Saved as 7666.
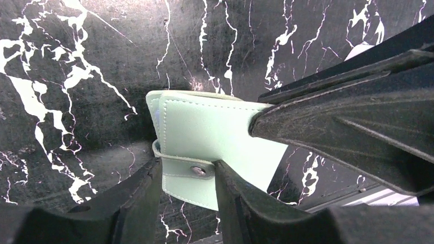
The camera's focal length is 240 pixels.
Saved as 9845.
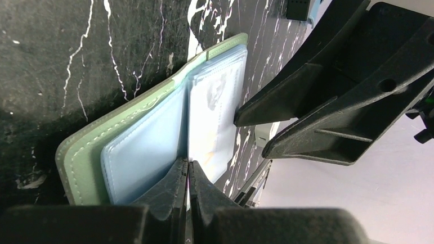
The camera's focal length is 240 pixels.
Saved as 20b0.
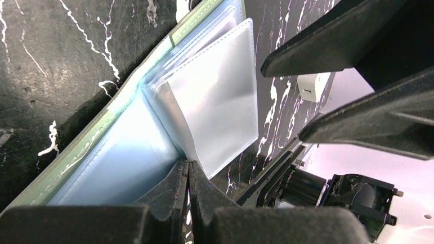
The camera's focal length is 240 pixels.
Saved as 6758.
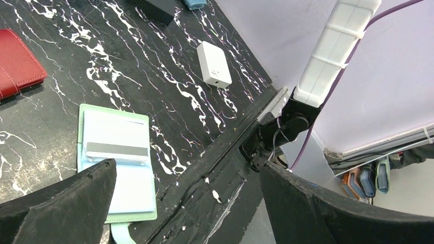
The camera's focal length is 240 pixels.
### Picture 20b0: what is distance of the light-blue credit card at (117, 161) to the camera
I'd estimate 10 cm.

